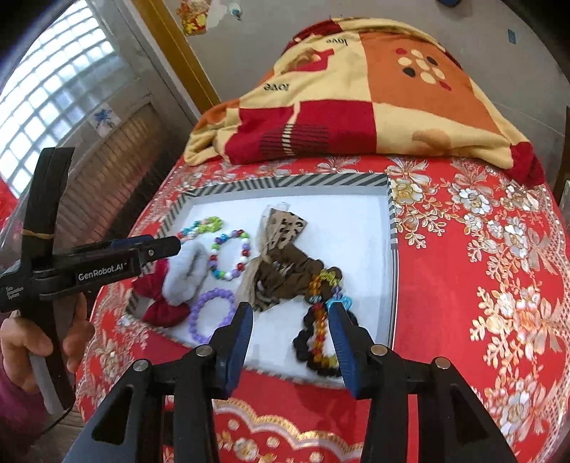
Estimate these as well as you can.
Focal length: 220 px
The point at (250, 296) lies at roughly 19.9 cm from the camera.
The camera depth at the brown scrunchie @ (289, 274) is 21.9 cm.
Looking through the camera, the point at (298, 69) is about 33.7 cm away.
